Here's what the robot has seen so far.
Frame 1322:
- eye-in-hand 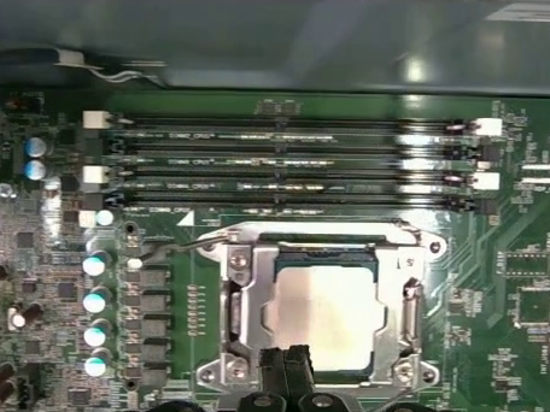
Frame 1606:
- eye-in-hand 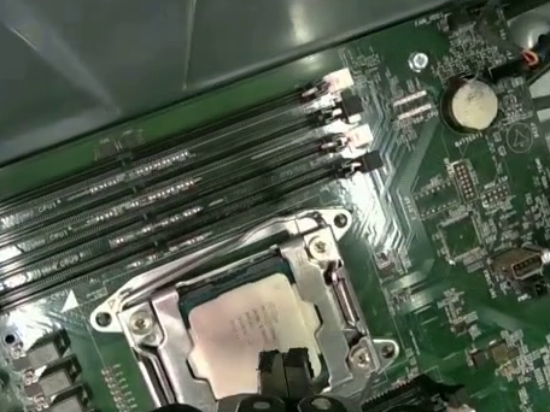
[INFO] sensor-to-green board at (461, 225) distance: 20 cm.
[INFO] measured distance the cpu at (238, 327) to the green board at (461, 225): 10 cm.
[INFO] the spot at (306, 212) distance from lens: 18 cm.
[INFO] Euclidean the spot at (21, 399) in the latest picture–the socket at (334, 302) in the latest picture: 12 cm.
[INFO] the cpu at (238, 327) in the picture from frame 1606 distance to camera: 17 cm.
